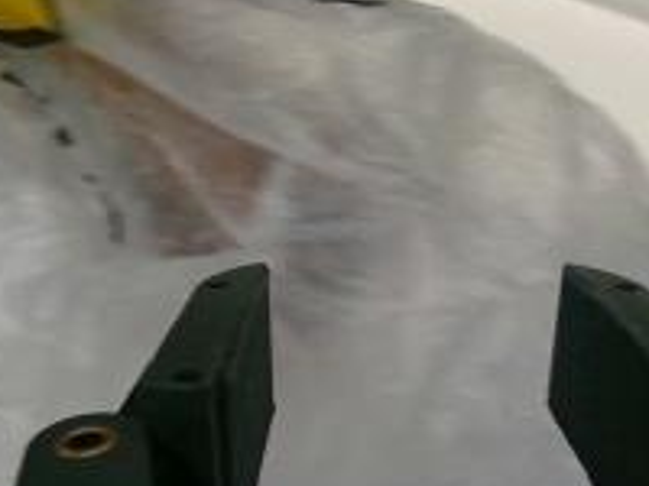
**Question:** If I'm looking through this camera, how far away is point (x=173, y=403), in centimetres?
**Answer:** Measured from the camera, point (x=173, y=403) is 7.1cm away.

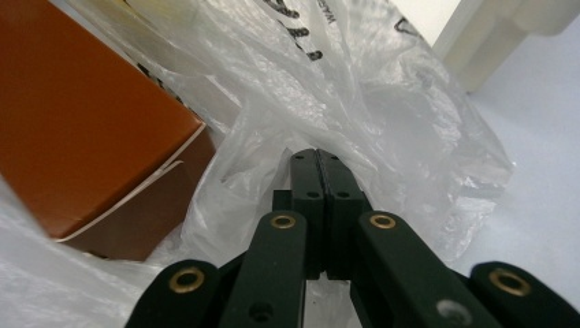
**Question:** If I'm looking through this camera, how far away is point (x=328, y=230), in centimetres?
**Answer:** Measured from the camera, point (x=328, y=230) is 7.7cm away.

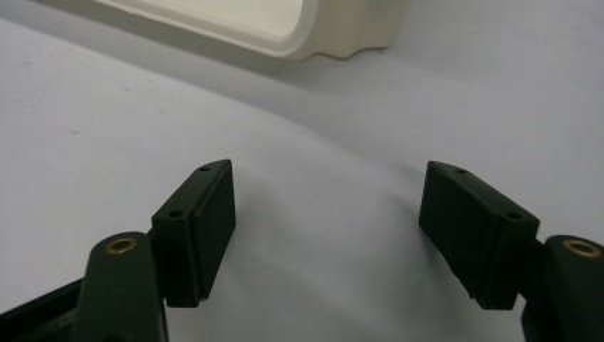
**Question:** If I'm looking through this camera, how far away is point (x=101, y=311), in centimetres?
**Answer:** Measured from the camera, point (x=101, y=311) is 4.8cm away.

